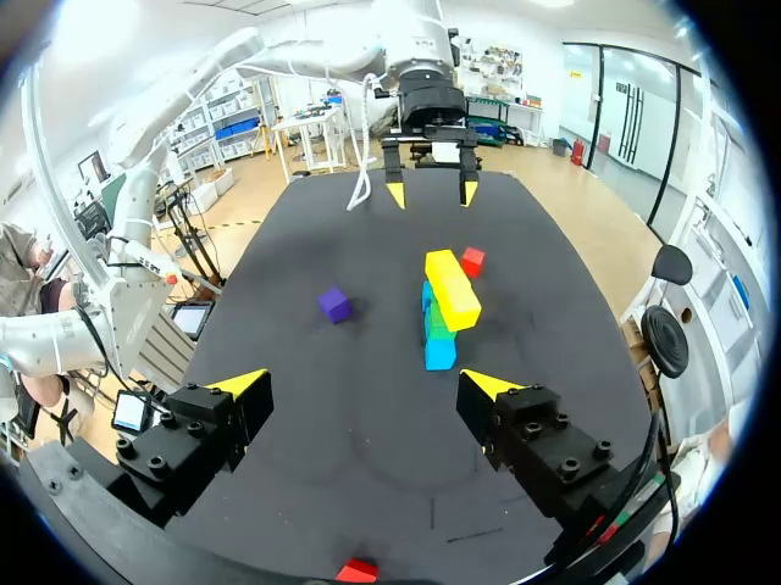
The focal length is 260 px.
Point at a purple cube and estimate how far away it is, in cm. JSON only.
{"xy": [334, 304], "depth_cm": 32.9}
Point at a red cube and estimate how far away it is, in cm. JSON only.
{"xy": [472, 258], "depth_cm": 37.2}
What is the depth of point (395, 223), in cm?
49.7
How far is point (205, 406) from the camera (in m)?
0.057
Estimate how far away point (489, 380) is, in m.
0.086
